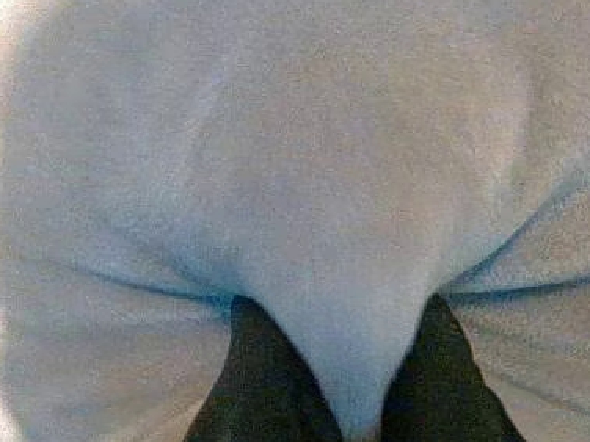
How far away does the point at (562, 149) sit from the point where this was shot? -> 9 cm.
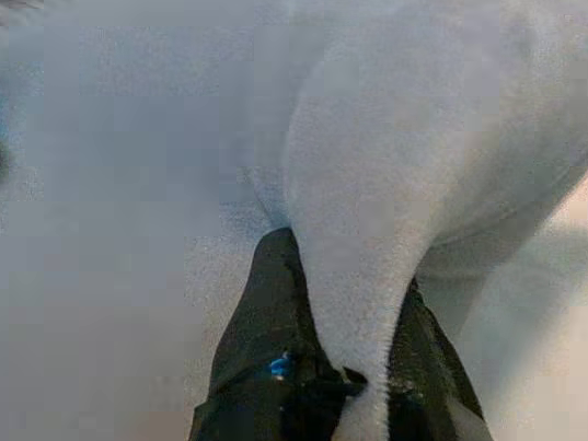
How far away does the point at (84, 217) sit from the point where this was shot? -> 11 cm.
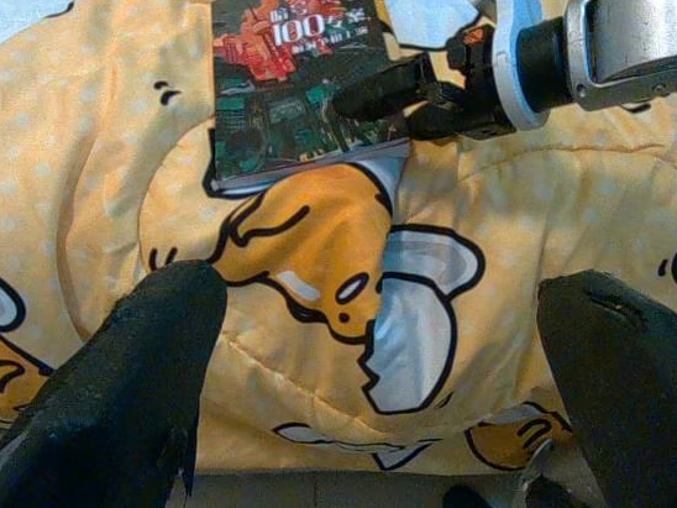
How far away does the point at (293, 226) sit from the point where this was shot? -> 34 cm.
